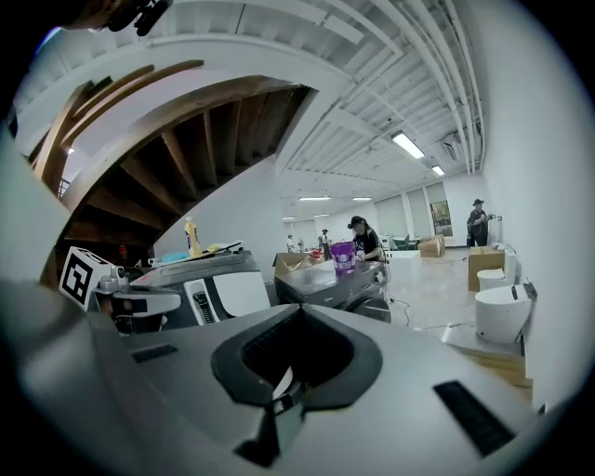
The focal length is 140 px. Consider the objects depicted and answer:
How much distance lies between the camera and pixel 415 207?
4395 mm

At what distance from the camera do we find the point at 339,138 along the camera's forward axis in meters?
2.04

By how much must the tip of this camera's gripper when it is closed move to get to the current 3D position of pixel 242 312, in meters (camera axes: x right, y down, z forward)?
(-0.253, 0.279, 0.447)

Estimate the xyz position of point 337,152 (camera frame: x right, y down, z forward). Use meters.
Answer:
(0.720, -1.667, 2.481)

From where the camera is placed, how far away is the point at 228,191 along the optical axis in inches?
67.90

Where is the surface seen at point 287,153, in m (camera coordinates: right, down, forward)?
(-0.201, -1.250, 1.913)

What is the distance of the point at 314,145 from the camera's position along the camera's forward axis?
2156mm

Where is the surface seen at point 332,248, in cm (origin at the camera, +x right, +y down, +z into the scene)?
(19.7, 6.9, 87.7)

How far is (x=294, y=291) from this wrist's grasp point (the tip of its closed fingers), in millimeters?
641

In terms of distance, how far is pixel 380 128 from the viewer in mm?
1766

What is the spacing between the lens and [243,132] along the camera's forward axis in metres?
1.17

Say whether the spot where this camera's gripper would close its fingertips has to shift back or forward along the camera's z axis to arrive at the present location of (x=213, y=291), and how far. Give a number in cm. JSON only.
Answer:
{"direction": "forward", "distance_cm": 38.1}

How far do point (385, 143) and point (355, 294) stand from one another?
97.37 inches

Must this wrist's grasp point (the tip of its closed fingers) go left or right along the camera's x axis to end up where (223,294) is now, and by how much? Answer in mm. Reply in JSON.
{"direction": "left", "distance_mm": 310}

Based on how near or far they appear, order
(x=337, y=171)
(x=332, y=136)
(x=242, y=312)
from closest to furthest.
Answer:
(x=242, y=312) → (x=332, y=136) → (x=337, y=171)

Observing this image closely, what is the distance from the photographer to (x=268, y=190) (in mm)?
2042

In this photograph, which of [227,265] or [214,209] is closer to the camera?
[227,265]

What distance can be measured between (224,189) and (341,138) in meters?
2.00

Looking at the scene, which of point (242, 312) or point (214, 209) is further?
point (214, 209)

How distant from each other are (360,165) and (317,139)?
1.65m

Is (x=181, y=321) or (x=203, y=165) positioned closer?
(x=181, y=321)

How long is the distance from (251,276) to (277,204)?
1654 mm

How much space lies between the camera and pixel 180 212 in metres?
1.35

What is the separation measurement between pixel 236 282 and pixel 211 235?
4.510 ft

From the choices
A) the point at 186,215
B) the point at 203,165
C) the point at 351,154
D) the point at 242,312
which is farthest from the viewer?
the point at 351,154

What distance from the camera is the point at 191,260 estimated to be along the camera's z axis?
1.894ft

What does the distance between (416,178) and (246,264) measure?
19.183 feet
